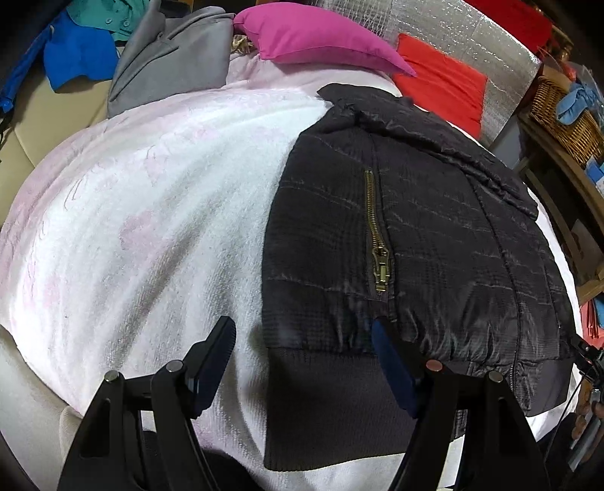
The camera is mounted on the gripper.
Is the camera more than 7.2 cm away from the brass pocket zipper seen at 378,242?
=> yes
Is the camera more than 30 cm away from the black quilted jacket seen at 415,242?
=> no
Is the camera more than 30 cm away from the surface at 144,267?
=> no
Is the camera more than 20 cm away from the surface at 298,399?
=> no
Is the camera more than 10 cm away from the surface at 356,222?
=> yes
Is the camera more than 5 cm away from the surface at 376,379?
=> yes
